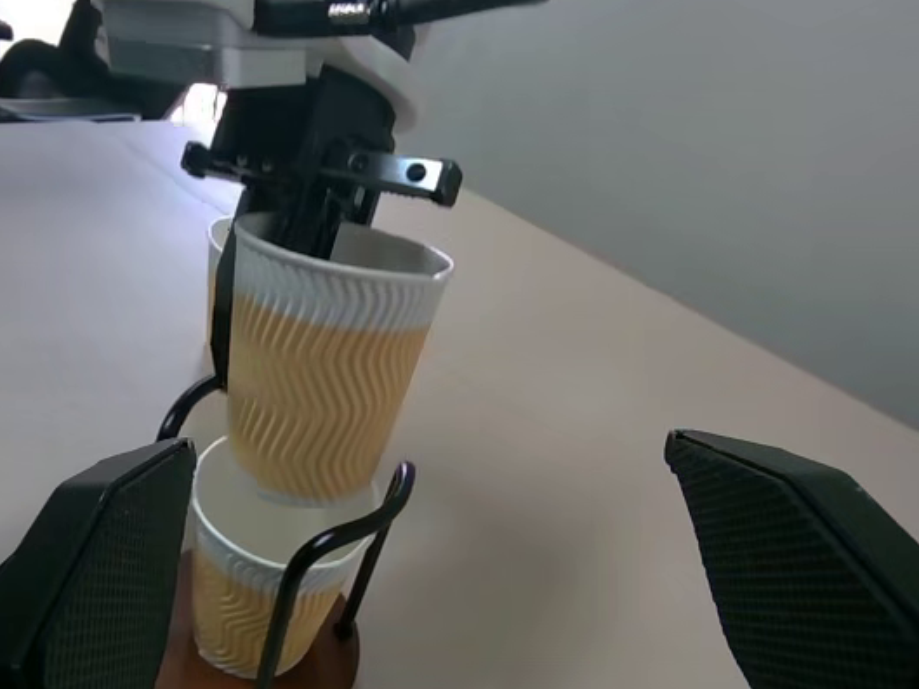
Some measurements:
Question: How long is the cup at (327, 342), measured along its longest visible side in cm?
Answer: 9.6 centimeters

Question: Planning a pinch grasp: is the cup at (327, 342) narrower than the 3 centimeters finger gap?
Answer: No

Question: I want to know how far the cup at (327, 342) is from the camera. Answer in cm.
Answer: 20.0 centimeters

